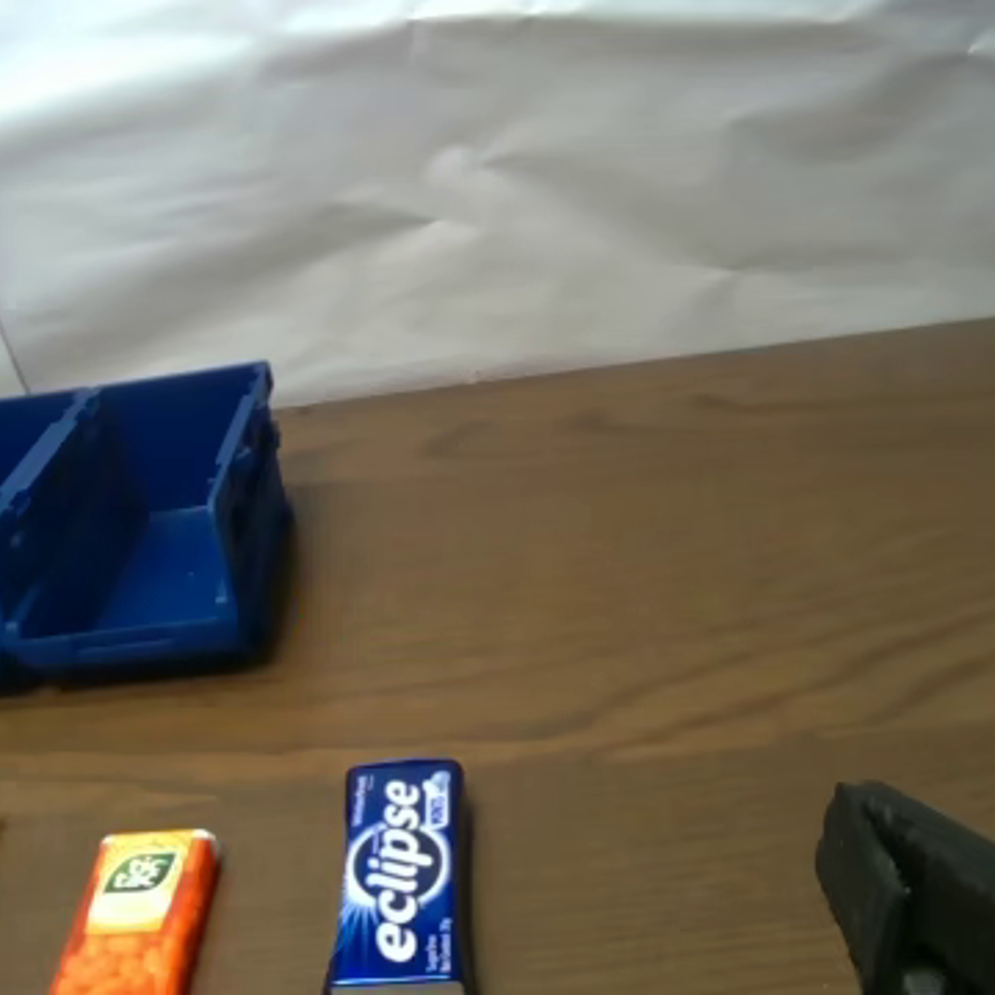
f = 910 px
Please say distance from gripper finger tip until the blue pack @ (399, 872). 0.174 metres.
